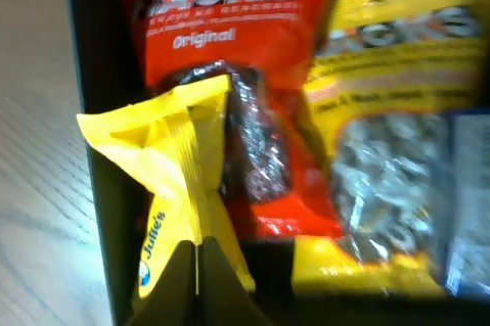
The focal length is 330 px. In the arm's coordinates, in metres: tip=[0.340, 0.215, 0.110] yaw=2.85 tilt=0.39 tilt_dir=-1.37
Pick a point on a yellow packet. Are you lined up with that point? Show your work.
Yellow packet: pixel (141, 130)
Going straight down, the gripper lands at: (226, 192)
Error right in the image ≈ -0.033 m
Error up in the image ≈ 0.035 m
Image right, in the arm's axes = (cos(yaw), sin(yaw)) = (cos(2.85), sin(2.85)) = (-0.958, 0.287)
Image up, in the arm's axes = (-sin(yaw), cos(yaw)) = (-0.287, -0.958)
Move = error right × image right + error up × image up = -0.033 × (-0.958, 0.287) + 0.035 × (-0.287, -0.958) = (0.022, -0.043) m
New position = tip + move = (0.340, 0.215) + (0.022, -0.043) = (0.362, 0.172) m
Length of the move = √(0.022² + (-0.043)²) = 0.048 m
Lined up (within 0.02 m)? 0.048 ≥ 0.02, so no
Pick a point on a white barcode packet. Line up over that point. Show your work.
White barcode packet: pixel (487, 274)
Going straight down, the gripper lands at: (226, 192)
Error right in the image ≈ 0.109 m
Error up in the image ≈ -0.023 m
Image right, in the arm's axes = (cos(yaw), sin(yaw)) = (cos(2.85), sin(2.85)) = (-0.958, 0.287)
Image up, in the arm's axes = (-sin(yaw), cos(yaw)) = (-0.287, -0.958)
Move = error right × image right + error up × image up = 0.109 × (-0.958, 0.287) + (-0.023) × (-0.287, -0.958) = (-0.098, 0.053) m
New position = tip + move = (0.340, 0.215) + (-0.098, 0.053) = (0.242, 0.268) m
Length of the move = √((-0.098)² + 0.053²) = 0.111 m
Lined up before the move (within 0.02 m)? 0.111 ≥ 0.02, so no
